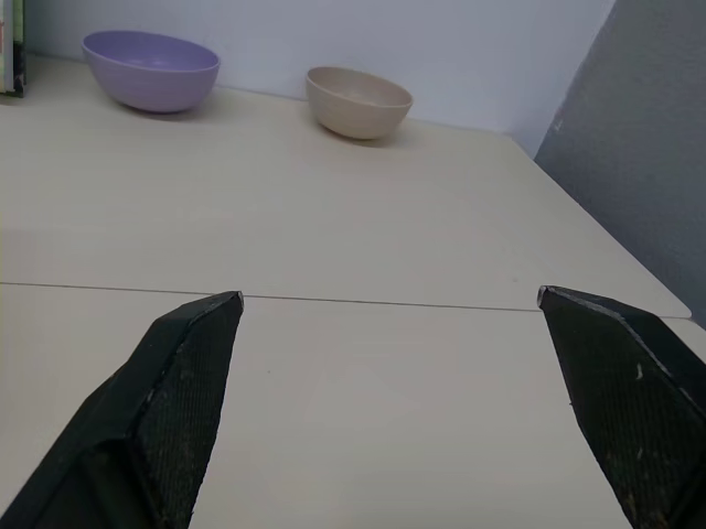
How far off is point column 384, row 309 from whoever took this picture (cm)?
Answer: I'd estimate 32.0cm.
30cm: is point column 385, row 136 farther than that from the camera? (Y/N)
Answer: Y
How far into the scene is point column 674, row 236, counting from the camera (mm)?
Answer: Roughly 541mm.
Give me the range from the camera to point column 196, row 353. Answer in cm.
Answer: That's 7.5cm.
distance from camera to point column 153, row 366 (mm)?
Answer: Depth: 65mm.
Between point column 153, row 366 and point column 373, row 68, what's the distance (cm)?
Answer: Close to 64.7cm.
